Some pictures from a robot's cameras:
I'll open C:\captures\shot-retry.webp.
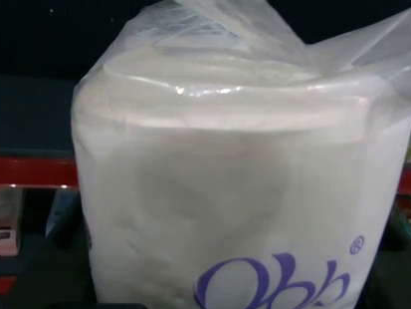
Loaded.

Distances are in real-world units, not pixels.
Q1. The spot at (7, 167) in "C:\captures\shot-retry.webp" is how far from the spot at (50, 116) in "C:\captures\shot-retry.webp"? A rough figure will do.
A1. 8 cm

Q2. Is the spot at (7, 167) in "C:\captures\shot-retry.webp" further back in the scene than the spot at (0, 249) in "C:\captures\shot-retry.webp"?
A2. No

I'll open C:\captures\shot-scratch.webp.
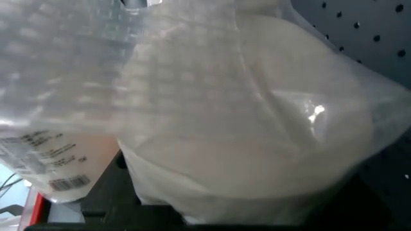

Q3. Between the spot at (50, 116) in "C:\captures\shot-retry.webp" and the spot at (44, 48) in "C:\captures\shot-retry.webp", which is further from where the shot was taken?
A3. The spot at (44, 48) in "C:\captures\shot-retry.webp"

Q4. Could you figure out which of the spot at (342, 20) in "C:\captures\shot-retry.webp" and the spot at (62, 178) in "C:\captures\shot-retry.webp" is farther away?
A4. The spot at (342, 20) in "C:\captures\shot-retry.webp"

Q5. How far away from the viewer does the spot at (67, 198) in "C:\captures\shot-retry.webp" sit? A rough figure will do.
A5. 70 cm

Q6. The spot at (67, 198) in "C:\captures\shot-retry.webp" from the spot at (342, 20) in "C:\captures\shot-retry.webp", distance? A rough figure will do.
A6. 67 cm

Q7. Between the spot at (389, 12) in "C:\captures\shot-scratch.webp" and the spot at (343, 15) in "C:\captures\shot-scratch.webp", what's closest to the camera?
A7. The spot at (389, 12) in "C:\captures\shot-scratch.webp"

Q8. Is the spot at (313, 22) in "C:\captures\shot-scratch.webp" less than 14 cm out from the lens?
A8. No

